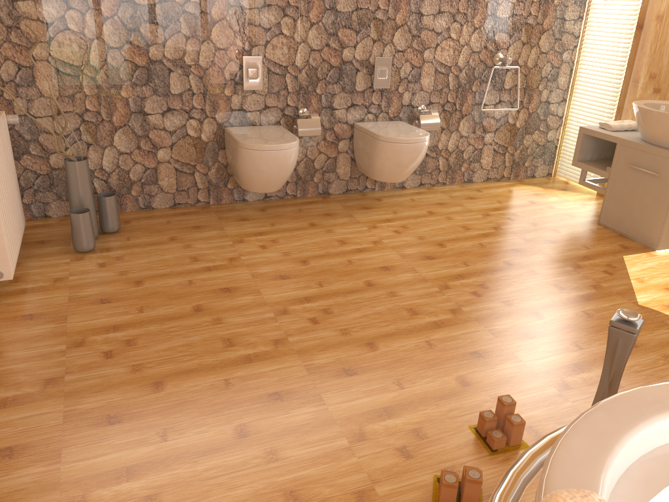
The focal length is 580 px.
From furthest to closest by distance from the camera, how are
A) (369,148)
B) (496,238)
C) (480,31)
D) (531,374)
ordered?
(480,31) > (369,148) > (496,238) > (531,374)

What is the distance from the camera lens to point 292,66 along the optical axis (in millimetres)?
3622

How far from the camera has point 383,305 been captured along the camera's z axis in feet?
8.72

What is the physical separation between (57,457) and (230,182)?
2.31m

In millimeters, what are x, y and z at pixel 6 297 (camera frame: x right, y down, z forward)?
(-1460, 205, 2577)

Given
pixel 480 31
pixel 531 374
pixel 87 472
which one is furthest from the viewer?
pixel 480 31

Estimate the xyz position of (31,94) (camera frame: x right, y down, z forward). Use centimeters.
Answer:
(-165, -85, 315)

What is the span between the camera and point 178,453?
175cm

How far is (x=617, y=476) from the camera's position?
2.85 feet

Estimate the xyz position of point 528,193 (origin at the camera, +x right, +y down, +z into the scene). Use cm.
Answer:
(146, -43, 434)

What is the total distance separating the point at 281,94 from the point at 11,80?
4.93ft

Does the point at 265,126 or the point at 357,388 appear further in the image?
the point at 265,126

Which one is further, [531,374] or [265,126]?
[265,126]

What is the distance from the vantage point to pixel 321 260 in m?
3.08

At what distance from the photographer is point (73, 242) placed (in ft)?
9.87

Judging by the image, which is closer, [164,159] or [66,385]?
[66,385]

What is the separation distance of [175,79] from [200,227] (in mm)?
880

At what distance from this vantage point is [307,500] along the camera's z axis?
5.29 feet

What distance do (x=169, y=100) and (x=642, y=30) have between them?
3129 mm

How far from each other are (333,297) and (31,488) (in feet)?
4.76

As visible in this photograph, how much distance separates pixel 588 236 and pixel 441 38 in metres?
1.63

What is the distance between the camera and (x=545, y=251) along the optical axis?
332 centimetres

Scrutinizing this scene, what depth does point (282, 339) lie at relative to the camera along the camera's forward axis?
2.36 metres
